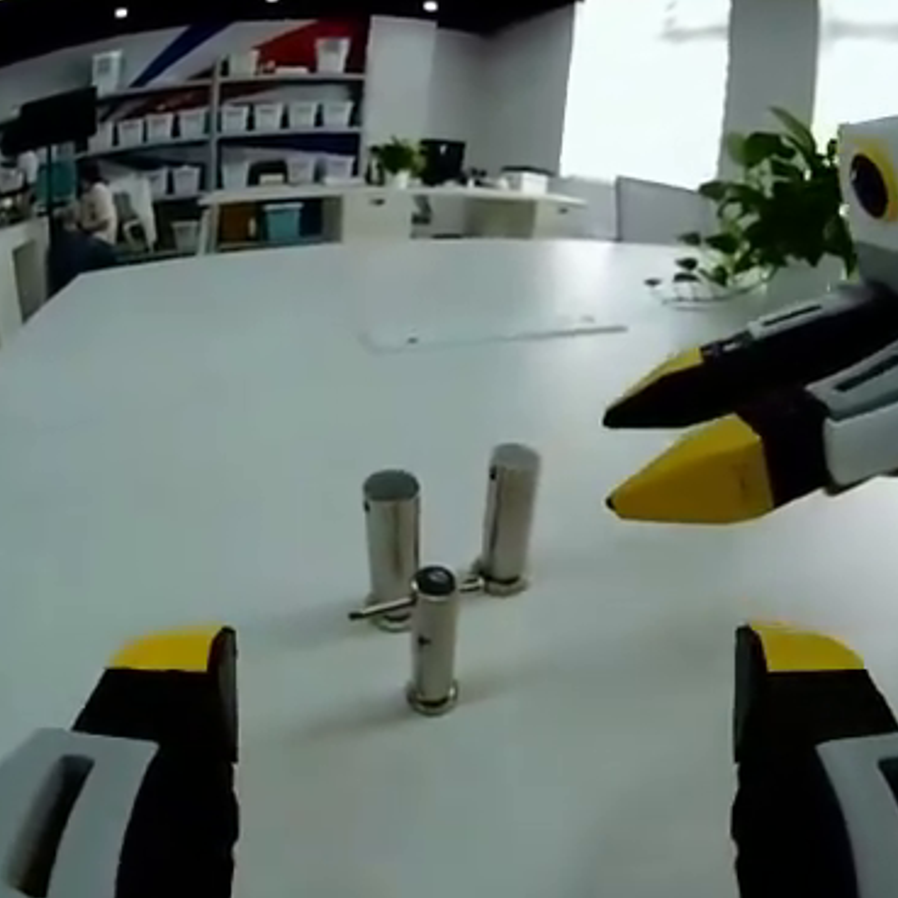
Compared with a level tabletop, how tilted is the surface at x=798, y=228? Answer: 76°
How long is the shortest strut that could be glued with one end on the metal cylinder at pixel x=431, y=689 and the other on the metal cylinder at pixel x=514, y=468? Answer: 2 inches
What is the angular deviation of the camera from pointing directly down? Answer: 58°
